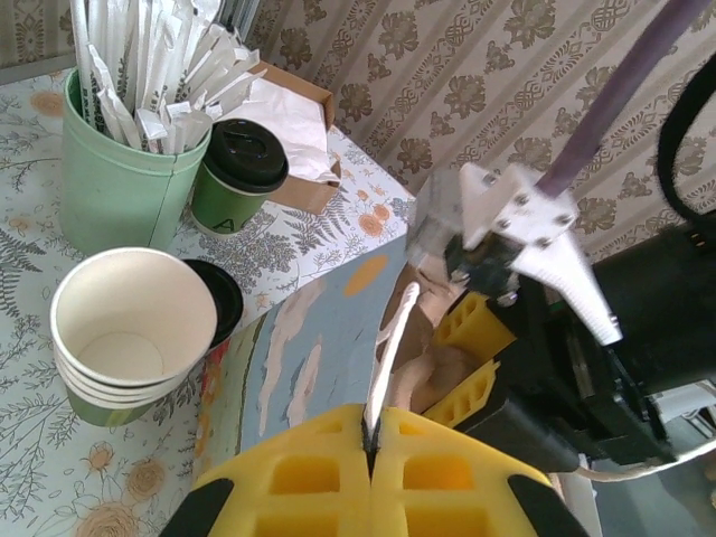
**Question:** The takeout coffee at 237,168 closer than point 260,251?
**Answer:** yes

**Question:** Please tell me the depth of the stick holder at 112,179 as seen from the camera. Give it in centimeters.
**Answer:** 33.4 centimeters

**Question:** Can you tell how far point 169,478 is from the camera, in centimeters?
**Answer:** 35.5 centimeters

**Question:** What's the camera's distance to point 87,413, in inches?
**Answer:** 12.2 inches

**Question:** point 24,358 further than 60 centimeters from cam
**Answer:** no

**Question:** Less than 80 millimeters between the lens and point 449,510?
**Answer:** yes

